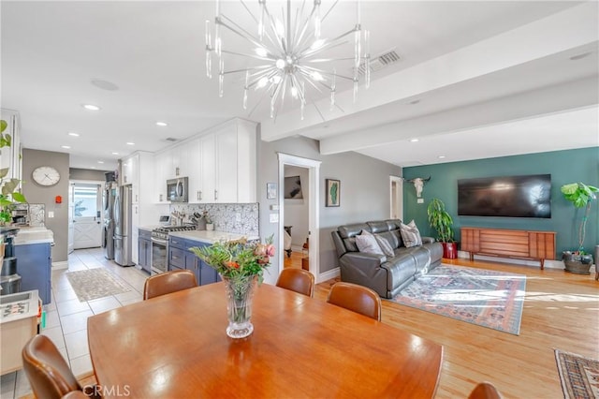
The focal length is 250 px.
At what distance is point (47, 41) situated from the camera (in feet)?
5.90

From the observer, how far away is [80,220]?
25.4 ft

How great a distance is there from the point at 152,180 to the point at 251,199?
3.16 metres

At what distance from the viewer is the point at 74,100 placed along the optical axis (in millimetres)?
2814

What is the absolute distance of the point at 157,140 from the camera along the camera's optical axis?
14.8ft

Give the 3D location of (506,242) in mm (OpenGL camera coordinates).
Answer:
(4743, -974, -5812)

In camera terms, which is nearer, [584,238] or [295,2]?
[295,2]

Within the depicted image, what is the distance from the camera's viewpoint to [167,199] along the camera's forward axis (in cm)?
517

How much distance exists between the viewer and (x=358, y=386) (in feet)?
3.02

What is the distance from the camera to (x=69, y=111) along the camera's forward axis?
3.15 metres

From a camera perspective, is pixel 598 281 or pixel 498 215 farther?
pixel 498 215

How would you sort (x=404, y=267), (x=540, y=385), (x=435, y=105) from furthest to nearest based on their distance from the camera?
(x=404, y=267) > (x=435, y=105) > (x=540, y=385)

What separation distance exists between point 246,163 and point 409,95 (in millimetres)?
2201

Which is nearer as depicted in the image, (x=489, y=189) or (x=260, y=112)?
(x=260, y=112)

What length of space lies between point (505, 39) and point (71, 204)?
1018 cm

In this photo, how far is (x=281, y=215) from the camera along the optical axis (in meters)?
3.92

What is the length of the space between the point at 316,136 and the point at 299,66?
289cm

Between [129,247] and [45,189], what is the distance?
7.15ft

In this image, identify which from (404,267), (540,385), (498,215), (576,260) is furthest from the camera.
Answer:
(498,215)

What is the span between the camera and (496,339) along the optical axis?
2602 millimetres

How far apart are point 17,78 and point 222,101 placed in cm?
177

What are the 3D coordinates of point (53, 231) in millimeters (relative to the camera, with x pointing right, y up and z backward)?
(-5258, -691, -5438)

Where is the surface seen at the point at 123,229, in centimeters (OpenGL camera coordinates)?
(-381, -64, -549)
